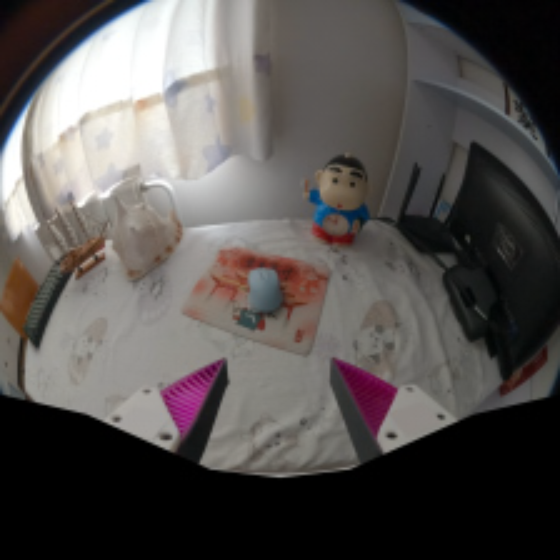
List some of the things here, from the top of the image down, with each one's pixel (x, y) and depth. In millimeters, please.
- cartoon boy figurine: [338, 196]; 411 mm
- white ceramic pitcher: [143, 241]; 414 mm
- light blue computer mouse: [263, 286]; 408 mm
- red mouse pad: [218, 298]; 427 mm

